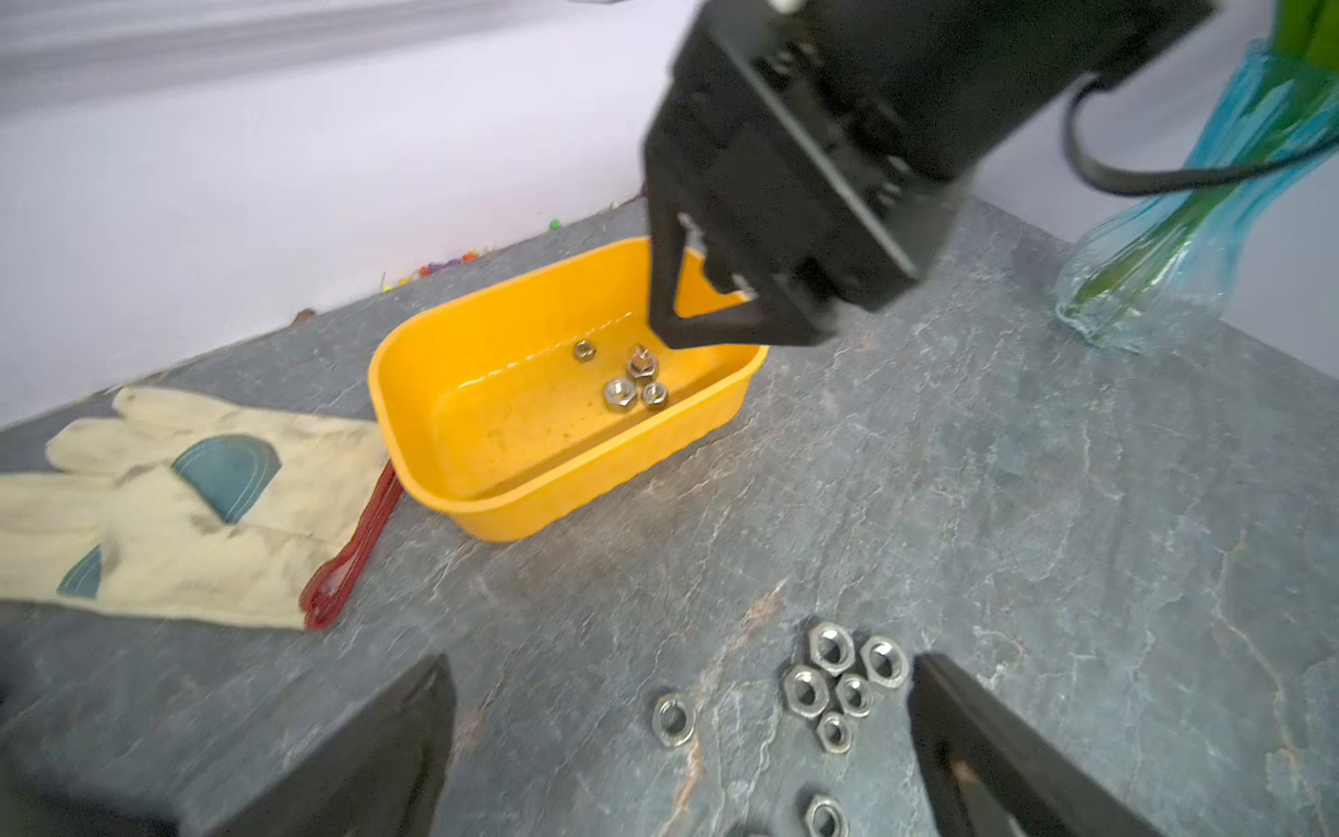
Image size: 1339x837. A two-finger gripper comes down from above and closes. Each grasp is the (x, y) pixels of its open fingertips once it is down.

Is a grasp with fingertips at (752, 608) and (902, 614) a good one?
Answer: No

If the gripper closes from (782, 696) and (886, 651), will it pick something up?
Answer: No

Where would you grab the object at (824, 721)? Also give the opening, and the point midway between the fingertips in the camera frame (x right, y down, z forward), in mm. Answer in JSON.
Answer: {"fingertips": [[787, 625], [888, 726]], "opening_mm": 65, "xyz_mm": [87, 133, 256]}

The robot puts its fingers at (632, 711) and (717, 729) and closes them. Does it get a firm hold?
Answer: Yes

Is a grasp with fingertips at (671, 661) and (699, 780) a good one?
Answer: Yes

